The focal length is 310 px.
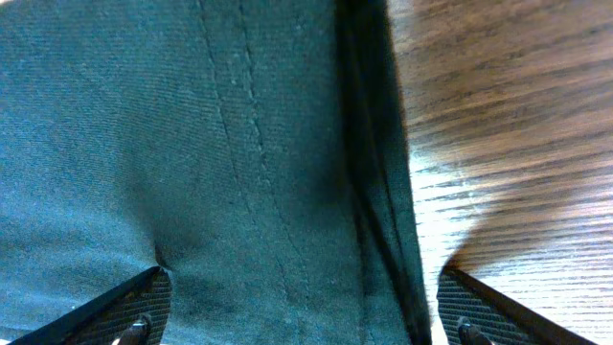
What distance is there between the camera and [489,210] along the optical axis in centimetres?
7.8

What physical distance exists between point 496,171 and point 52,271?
16.2cm

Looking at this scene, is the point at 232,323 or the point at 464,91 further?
the point at 232,323

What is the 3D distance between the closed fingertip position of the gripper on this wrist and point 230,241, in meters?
0.026

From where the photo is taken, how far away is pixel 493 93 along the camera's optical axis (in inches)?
2.44

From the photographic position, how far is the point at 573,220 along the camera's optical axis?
74 mm

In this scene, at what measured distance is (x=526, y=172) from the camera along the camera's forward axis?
0.070 m

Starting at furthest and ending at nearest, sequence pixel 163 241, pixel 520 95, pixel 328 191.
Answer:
pixel 163 241 > pixel 328 191 > pixel 520 95

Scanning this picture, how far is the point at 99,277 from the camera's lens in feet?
0.399

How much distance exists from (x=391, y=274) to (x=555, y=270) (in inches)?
1.72

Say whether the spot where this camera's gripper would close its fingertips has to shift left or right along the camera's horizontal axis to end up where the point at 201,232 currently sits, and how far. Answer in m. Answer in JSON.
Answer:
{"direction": "left", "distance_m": 0.032}

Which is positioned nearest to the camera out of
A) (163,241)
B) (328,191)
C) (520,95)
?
(520,95)

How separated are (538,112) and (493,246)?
0.040 metres

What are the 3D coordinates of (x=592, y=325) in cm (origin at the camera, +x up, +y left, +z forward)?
(-4.7, -8.7, 9.3)

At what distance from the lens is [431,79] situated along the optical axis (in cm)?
6.3

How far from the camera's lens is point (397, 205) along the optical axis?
0.272 ft

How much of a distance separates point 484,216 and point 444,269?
0.023 meters

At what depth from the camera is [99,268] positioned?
0.118 metres

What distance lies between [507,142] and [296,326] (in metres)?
0.092

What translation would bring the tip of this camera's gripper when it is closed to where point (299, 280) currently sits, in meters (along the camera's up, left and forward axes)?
(0.000, 0.001, 0.006)

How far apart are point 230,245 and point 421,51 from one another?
7.5 centimetres

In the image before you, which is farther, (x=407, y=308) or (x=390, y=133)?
(x=407, y=308)

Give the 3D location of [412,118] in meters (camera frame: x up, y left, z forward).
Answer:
(0.012, -0.024, 0.069)

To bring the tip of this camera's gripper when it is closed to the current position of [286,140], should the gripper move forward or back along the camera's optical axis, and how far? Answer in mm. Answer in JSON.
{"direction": "back", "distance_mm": 20}

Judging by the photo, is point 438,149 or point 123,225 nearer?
point 438,149

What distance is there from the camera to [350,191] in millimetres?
81

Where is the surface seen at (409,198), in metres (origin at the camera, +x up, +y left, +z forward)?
(-0.007, -0.028, 0.081)
